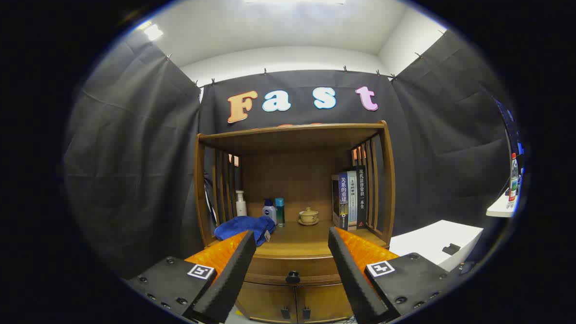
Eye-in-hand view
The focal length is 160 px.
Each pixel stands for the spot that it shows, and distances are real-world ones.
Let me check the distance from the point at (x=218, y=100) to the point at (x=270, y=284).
approximately 162.6 cm
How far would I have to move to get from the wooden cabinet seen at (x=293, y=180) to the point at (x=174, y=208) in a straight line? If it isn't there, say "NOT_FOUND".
approximately 85.3 cm
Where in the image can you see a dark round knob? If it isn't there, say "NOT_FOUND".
(x=292, y=276)
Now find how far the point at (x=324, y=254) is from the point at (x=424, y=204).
approximately 129.6 cm
